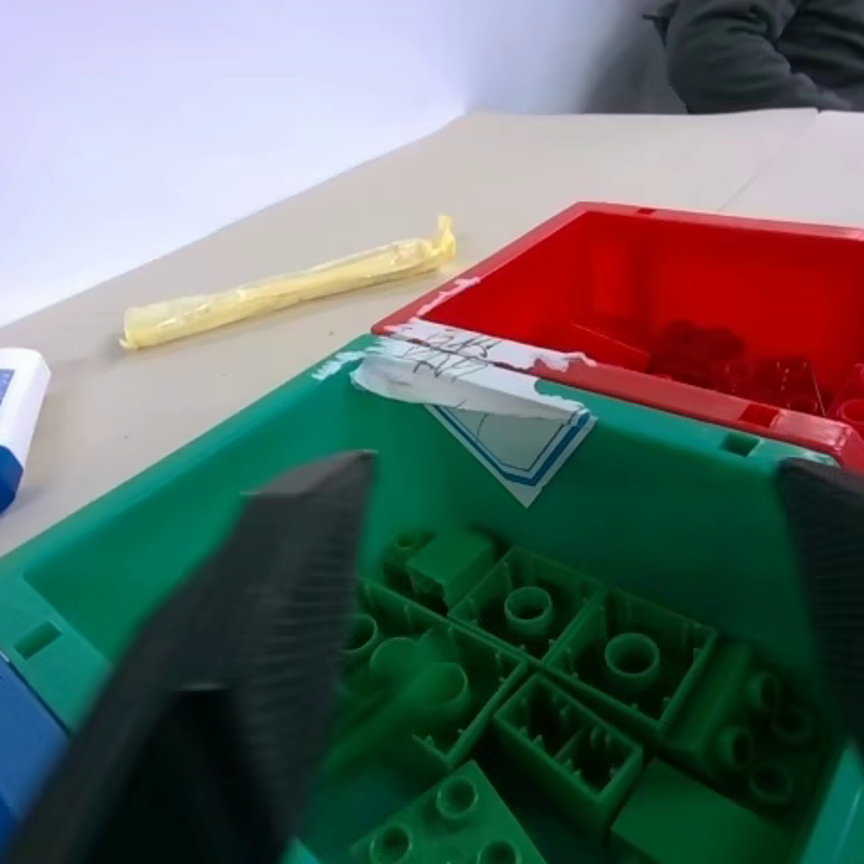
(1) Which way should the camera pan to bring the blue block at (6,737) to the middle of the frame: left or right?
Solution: Left.
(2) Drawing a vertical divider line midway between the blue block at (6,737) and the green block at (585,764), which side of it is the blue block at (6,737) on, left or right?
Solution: Left.
